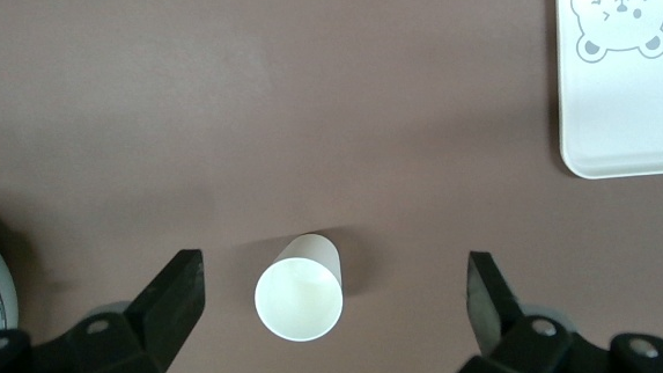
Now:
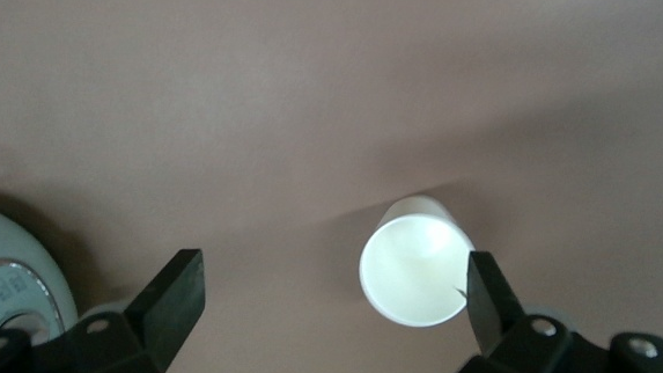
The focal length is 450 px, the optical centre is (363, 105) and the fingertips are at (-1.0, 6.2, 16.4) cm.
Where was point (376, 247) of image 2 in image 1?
[275, 272]
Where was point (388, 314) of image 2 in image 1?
[270, 329]
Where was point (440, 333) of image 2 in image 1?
[309, 348]
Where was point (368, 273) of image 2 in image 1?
[262, 294]
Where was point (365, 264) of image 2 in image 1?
[261, 286]
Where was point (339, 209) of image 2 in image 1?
[250, 237]
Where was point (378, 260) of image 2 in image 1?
[275, 283]
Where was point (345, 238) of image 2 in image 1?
[249, 261]
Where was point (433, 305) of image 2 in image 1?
[309, 324]
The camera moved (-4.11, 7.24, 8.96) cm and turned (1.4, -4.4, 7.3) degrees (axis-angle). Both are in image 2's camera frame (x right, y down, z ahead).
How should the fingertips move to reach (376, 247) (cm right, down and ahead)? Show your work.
Match in image 1: (275, 272)
Lens distortion: small
Without the rotation = (275, 272) rotated by (-1.4, 4.4, -7.3) degrees = (332, 291)
Shift in x = 332 - 376 = -44 px
Pixels from centre = 332 - 363 = -31 px
Depth = (focal length * move right - pixels from centre * move ahead) / shift = (450 * (-4.11) - (-31) * 8.96) / (-44) = (-1849.5 - (-277.76)) / (-44) = -1571.74 / (-44) = 35.7 cm
Right of the camera = (x - centre x) * depth / focal length = (376 - 363) * 35.7 / 450 = 1.0 cm
Down from the camera = (y - centre y) * depth / focal length = (247 - 105) * 35.7 / 450 = 11.3 cm
From the fingertips = (right, down, depth) - fingertips = (1.0, 11.3, 35.7) - (-1.0, 6.2, 16.4) = (2.0, 5.1, 19.3) cm
Between the fingers? no
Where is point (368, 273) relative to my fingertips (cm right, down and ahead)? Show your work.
Match in image 1: (262, 294)
Lens distortion: small
Without the rotation = (262, 294) rotated by (-1.4, 4.4, -7.3) degrees = (322, 314)
Shift in x = 322 - 368 = -46 px
Pixels from centre = 322 - 363 = -41 px
Depth = (focal length * move right - pixels from centre * move ahead) / shift = (450 * (-4.11) - (-41) * 8.96) / (-46) = (-1849.5 - (-367.36)) / (-46) = -1482.14 / (-46) = 32.2 cm
Right of the camera = (x - centre x) * depth / focal length = (368 - 363) * 32.2 / 450 = 0.4 cm
Down from the camera = (y - centre y) * depth / focal length = (273 - 105) * 32.2 / 450 = 12.0 cm
From the fingertips = (right, down, depth) - fingertips = (0.4, 12.0, 32.2) - (-1.0, 6.2, 16.4) = (1.4, 5.8, 15.8) cm
Between the fingers? no
